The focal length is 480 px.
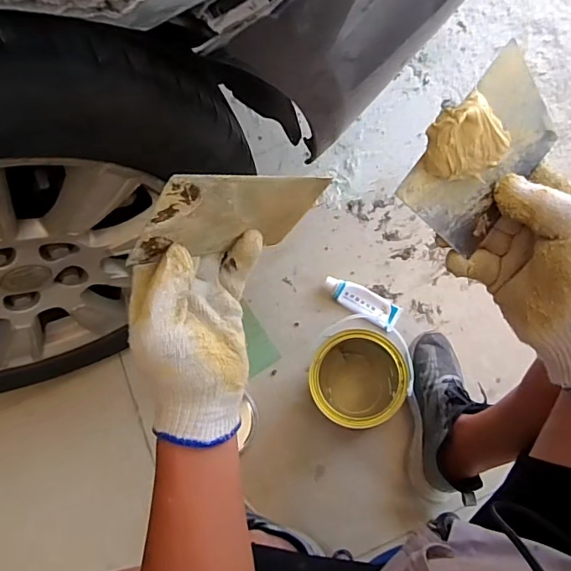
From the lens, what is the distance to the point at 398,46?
567mm

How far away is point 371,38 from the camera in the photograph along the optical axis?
511mm

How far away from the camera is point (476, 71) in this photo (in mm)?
1065

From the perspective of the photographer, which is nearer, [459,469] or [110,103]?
[110,103]

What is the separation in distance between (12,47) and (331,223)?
26.32 inches

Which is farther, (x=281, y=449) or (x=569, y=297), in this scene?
(x=281, y=449)

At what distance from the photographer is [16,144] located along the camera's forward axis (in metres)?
0.443

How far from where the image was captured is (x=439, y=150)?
0.293m

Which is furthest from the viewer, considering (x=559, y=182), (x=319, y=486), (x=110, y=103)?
(x=319, y=486)

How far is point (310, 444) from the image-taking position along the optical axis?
85.0 centimetres

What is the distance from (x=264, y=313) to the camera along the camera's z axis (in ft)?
3.122

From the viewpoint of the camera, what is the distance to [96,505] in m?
0.964

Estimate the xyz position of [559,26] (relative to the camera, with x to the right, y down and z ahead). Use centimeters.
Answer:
(63.6, -59.9, 108.2)

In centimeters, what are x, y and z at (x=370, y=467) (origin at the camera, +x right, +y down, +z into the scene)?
(15.1, 32.3, 82.2)

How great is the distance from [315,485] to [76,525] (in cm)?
49.3

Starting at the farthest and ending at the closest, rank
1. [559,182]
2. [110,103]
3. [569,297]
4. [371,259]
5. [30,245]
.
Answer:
[371,259] > [30,245] > [110,103] > [559,182] > [569,297]

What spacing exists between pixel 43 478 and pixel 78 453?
0.074 meters

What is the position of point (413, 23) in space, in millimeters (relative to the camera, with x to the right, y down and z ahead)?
(150, -304, 556)

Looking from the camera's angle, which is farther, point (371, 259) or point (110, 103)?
point (371, 259)

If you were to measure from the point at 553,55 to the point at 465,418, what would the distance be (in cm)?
86.5

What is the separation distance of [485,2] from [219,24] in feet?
3.402

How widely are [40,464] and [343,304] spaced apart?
666 millimetres

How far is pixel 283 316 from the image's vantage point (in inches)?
37.05
